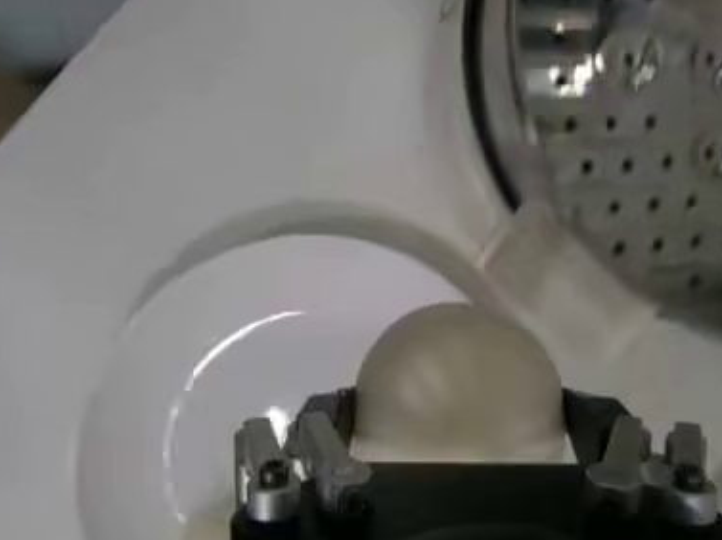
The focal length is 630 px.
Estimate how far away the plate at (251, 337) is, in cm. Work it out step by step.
Real span ≈ 27.1 cm
Edge pixels: (84, 533), (361, 242)
Span in the image = √((361 - 84)² + (533 - 242)²) = 402 px
Distance from the camera = focal length × real span / span in the image = 630 × 27.1 / 402 = 42.5 cm
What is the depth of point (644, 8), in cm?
34.2
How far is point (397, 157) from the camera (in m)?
0.470
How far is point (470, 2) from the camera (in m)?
0.313
